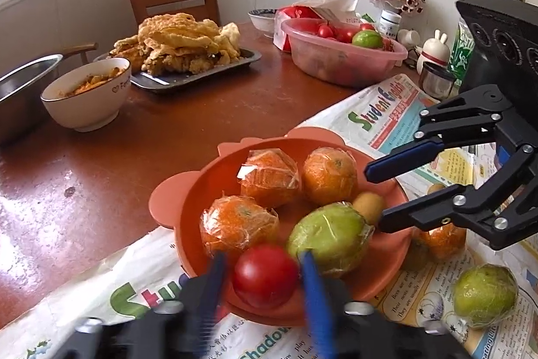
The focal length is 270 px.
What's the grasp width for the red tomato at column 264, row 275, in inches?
About 1.1 inches across.
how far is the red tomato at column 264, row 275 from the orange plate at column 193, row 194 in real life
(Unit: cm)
~8.1 centimetres
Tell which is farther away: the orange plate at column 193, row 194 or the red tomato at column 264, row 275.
the orange plate
